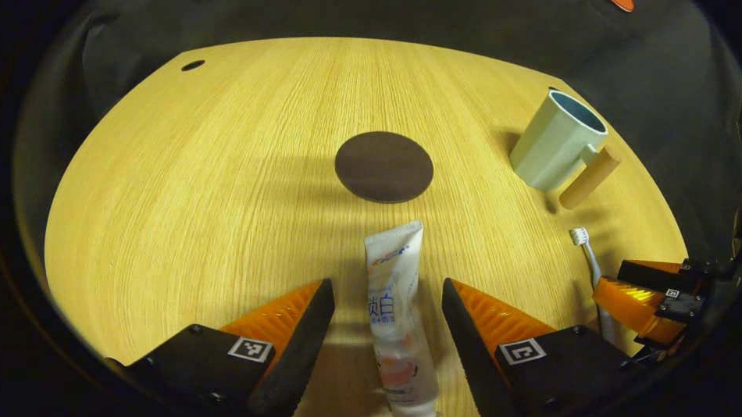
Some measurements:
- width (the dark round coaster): 86 mm
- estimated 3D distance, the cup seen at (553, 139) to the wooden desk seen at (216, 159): 308 mm
